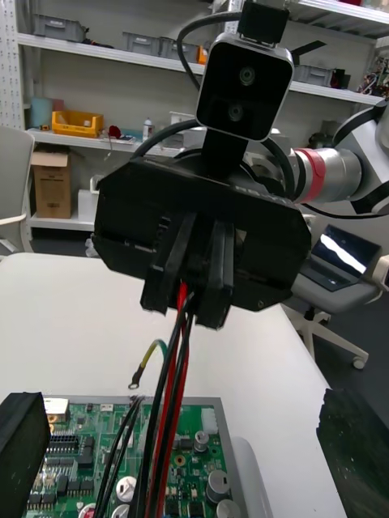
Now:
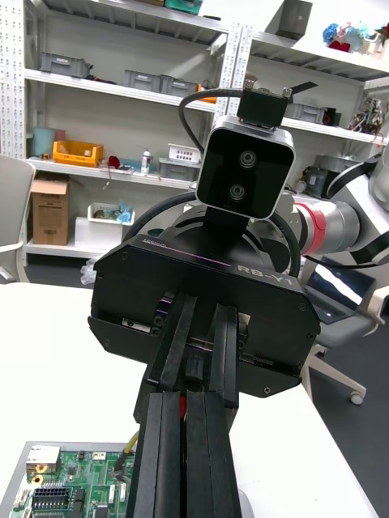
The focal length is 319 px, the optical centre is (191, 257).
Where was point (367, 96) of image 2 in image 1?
[379, 55]
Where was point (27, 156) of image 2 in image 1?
[26, 128]
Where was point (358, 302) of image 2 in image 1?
[362, 271]
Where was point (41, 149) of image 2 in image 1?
[40, 120]
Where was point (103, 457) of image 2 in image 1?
[110, 409]
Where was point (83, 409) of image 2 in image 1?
[91, 371]
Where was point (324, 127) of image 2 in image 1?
[332, 90]
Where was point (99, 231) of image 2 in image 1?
hidden
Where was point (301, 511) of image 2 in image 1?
[301, 460]
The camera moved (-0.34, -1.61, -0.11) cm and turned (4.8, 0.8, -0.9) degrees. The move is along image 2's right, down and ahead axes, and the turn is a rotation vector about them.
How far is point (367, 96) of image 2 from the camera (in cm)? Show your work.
In image 1: (379, 55)
Lens distortion: too large to triangulate
Depth ≈ 277.0 cm
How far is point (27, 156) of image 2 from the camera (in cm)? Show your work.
In image 1: (26, 128)
Lens distortion: small
Without the rotation = (26, 128) rotated by (-4.8, -0.8, 0.9) degrees = (27, 155)
Disparity in y = 155 − 156 = -1 px, too small to triangulate
Depth ≈ 235.9 cm
